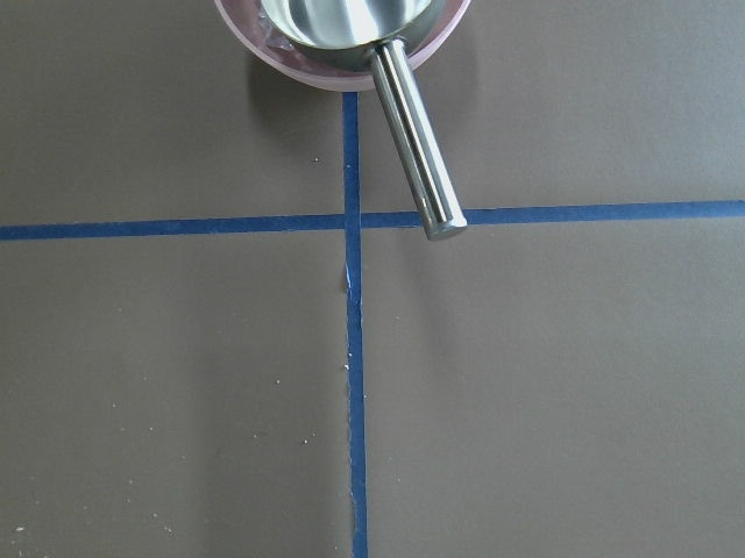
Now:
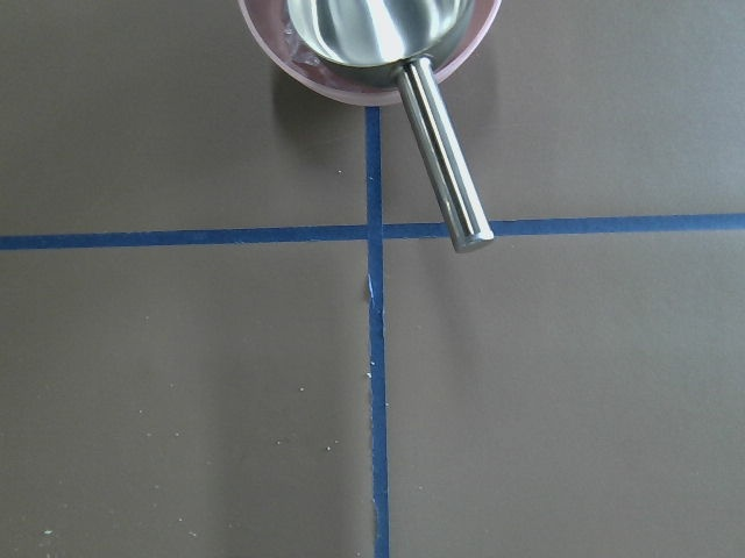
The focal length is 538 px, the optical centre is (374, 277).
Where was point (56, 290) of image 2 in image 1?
[26, 281]
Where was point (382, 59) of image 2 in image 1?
[354, 41]
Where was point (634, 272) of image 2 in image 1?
[616, 261]
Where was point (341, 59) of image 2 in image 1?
[312, 42]
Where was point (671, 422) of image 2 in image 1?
[652, 413]
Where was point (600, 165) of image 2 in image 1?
[581, 152]
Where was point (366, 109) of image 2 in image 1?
[343, 95]
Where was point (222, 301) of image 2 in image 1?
[197, 292]
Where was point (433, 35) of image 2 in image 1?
[408, 16]
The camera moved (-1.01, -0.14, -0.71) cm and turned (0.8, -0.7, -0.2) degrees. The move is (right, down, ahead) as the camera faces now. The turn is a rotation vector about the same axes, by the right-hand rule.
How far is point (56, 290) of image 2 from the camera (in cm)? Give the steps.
Match in image 1: (26, 281)
Lens distortion: small
With the camera's turn undone = (26, 281) rotated by (-0.8, 0.7, 0.2) degrees = (35, 287)
Disparity in x = 35 − 56 = -21 px
Pixels from centre = 35 − 374 = -339 px
Depth = (focal length × move right − pixels from centre × move ahead) ÷ disparity = (538 × (-1.01) − (-339) × (-0.71)) ÷ (-21) = (-543.38 − 240.69) ÷ (-21) = -784.07 ÷ (-21) = 37.3 cm
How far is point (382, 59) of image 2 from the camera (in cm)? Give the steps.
Match in image 1: (354, 41)
Lens distortion: small
With the camera's turn undone = (354, 41) rotated by (-0.8, 0.7, 0.2) degrees = (361, 50)
Disparity in x = 361 − 382 = -21 px
Pixels from centre = 361 − 374 = -13 px
Depth = (focal length × move right − pixels from centre × move ahead) ÷ disparity = (538 × (-1.01) − (-13) × (-0.71)) ÷ (-21) = (-543.38 − 9.23) ÷ (-21) = -552.61 ÷ (-21) = 26.3 cm
